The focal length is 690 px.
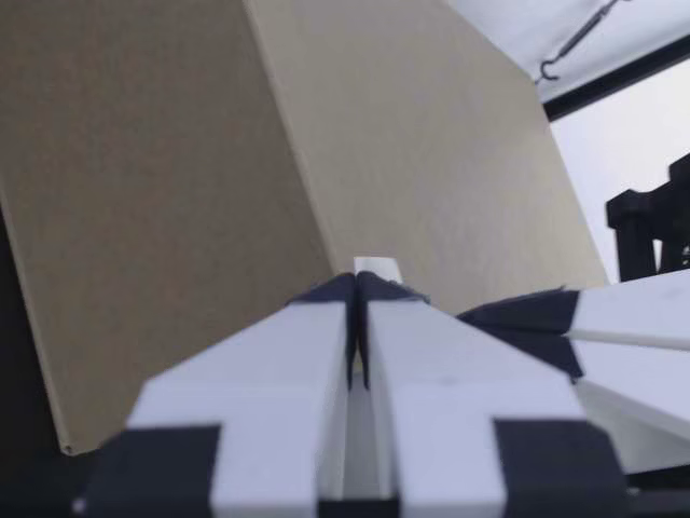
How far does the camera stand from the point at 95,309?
0.222 metres

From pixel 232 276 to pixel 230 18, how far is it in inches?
2.87

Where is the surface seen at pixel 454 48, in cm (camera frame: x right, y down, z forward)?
(4.8, -11.2, 37.2)

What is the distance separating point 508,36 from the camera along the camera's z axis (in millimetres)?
564

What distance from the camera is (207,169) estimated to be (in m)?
0.199

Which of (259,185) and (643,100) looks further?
(643,100)

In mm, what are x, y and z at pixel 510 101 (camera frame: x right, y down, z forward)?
(93, -99, 445)

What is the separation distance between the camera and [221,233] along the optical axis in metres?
0.196

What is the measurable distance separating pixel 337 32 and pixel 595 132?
0.534 m

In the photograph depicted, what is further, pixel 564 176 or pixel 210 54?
pixel 564 176

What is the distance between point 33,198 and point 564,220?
12.86 inches

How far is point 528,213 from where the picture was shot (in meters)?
0.376

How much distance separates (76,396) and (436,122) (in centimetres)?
17.8

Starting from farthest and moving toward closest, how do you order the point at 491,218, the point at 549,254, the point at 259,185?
the point at 549,254
the point at 491,218
the point at 259,185

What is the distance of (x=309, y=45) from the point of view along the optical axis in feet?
0.707

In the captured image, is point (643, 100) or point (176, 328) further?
point (643, 100)

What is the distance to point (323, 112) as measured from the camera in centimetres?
20.7

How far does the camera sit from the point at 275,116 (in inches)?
7.39

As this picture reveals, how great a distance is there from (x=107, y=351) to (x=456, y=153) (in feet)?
0.548

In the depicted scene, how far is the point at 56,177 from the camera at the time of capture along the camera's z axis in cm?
23.1

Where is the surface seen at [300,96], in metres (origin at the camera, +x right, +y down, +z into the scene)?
(-0.019, -0.046, 0.198)

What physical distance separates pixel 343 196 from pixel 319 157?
0.013 metres

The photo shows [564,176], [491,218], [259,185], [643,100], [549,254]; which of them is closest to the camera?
[259,185]
